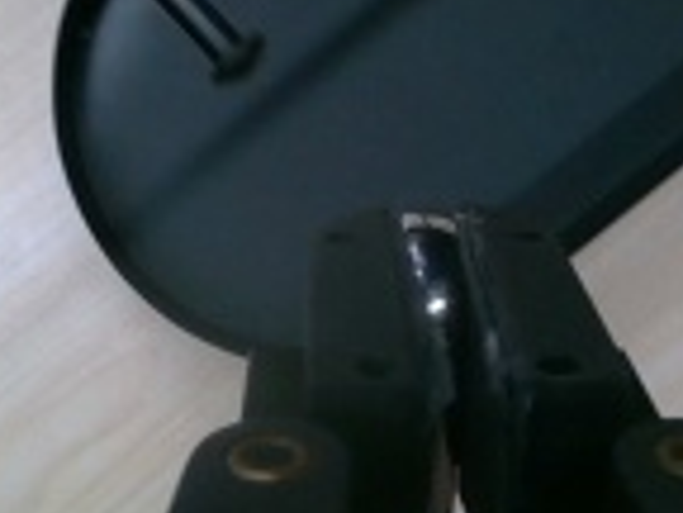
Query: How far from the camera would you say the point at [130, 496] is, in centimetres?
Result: 31.1 cm
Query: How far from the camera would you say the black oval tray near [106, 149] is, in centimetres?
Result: 30.2 cm
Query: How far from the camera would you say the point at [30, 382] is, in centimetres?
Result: 30.6 cm
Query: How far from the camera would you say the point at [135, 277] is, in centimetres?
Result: 29.8 cm
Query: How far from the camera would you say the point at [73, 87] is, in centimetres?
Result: 29.9 cm
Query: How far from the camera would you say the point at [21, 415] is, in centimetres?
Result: 30.7 cm
